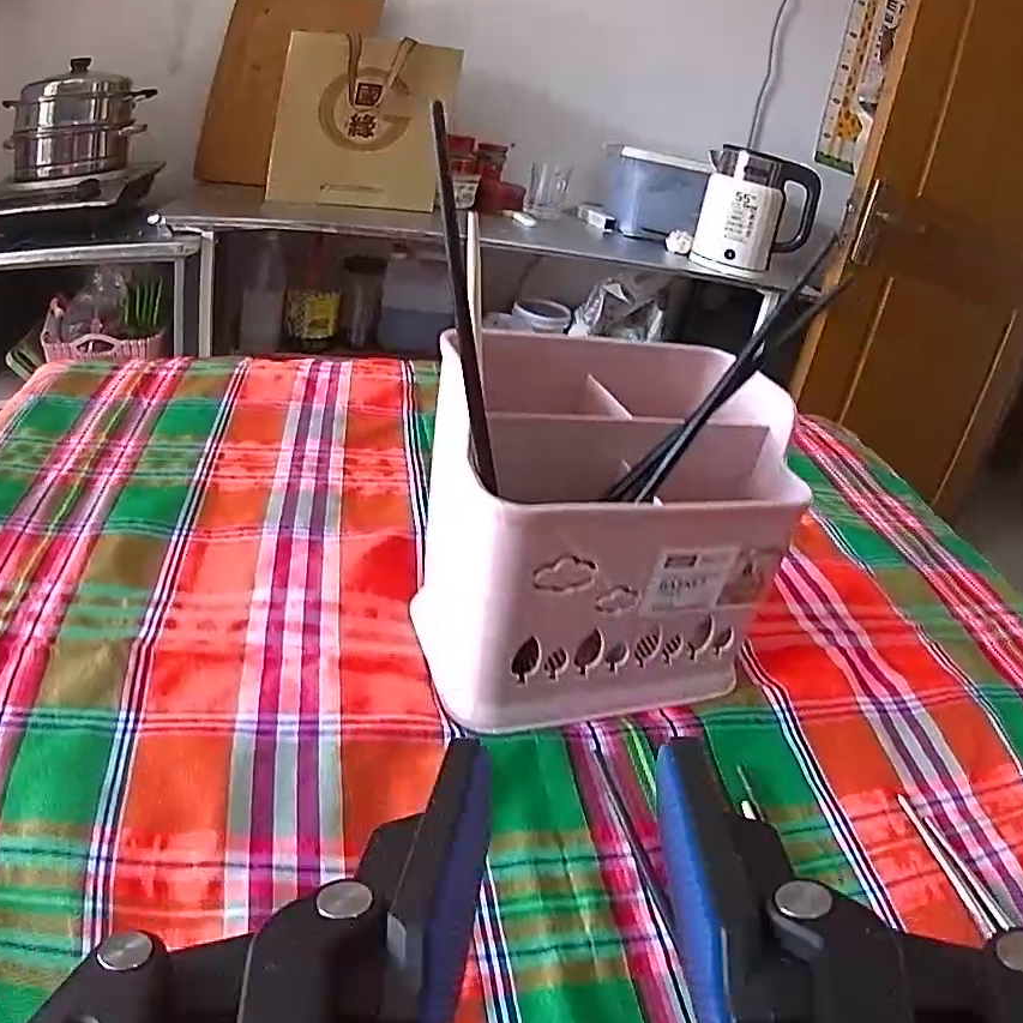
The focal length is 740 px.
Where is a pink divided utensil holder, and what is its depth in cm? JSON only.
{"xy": [559, 608], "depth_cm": 28.2}
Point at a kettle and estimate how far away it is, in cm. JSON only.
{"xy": [745, 197], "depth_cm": 116.3}
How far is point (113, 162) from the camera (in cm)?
95.4
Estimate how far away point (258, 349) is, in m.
1.360
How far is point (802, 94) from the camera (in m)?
1.466
